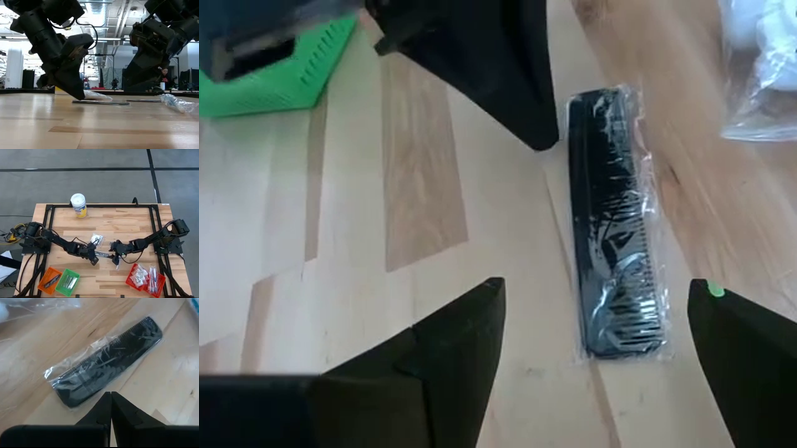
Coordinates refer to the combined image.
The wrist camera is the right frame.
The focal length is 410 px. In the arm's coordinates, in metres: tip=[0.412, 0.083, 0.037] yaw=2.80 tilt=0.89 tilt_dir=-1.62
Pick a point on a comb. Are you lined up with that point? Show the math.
Comb: pixel (616, 274)
Going straight down, the gripper lands at: (630, 333)
Error right in the image ≈ -0.004 m
Error up in the image ≈ 0.023 m
Image right, in the arm's axes = (cos(yaw), sin(yaw)) = (cos(2.80), sin(2.80)) = (-0.942, 0.335)
Image up, in the arm's axes = (-sin(yaw), cos(yaw)) = (-0.335, -0.942)
Move = error right × image right + error up × image up = -0.004 × (-0.942, 0.335) + 0.023 × (-0.335, -0.942) = (-0.004, -0.023) m
Goal = tip + move = (0.412, 0.083) + (-0.004, -0.023) = (0.408, 0.060) m
Length of the move = √((-0.004)² + (-0.023)²) = 0.023 m
Lined up (within 0.02 m)? 0.023 ≥ 0.02, so no
